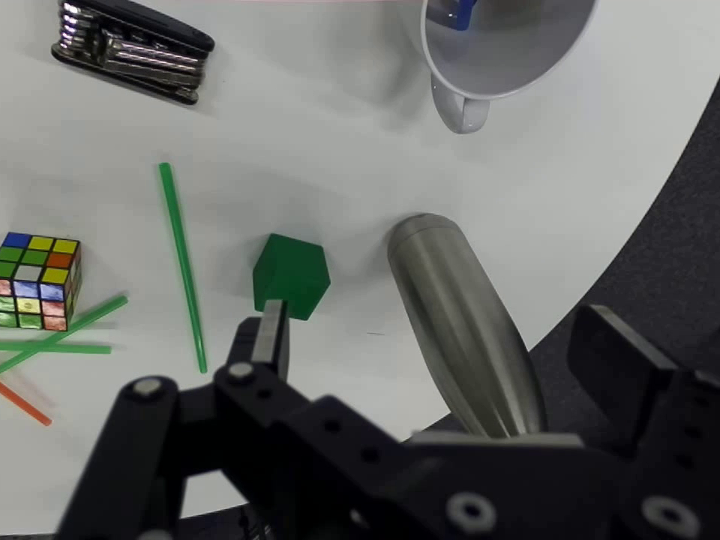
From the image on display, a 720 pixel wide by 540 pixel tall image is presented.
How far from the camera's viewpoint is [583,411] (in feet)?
7.53

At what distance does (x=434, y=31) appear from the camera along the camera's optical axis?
331 millimetres

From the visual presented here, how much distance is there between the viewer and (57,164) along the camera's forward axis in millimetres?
357

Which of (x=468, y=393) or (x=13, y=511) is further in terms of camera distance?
(x=13, y=511)

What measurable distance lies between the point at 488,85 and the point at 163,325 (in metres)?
0.36

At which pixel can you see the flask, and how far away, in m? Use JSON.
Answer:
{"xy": [456, 315], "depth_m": 0.360}

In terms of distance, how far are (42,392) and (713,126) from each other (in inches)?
62.89

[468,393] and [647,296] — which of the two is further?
[647,296]

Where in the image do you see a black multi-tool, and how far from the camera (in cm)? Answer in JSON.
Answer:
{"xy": [133, 49], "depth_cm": 29.5}

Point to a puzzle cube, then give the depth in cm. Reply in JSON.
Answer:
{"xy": [34, 282], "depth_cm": 36.3}

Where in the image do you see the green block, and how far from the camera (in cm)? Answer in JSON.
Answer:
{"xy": [293, 274], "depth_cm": 41.0}

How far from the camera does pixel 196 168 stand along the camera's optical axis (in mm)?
382

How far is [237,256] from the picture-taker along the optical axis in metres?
0.45

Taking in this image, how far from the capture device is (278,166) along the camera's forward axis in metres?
0.40

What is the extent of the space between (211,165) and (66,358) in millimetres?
268

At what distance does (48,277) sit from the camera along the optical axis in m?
0.37

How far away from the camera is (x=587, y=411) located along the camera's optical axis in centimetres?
230.0

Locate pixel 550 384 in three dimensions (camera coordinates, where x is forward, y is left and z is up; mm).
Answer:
(2105, -747, -453)

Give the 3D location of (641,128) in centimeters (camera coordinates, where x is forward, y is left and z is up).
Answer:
(44.2, -23.0, 11.6)

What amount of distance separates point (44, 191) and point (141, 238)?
79 mm
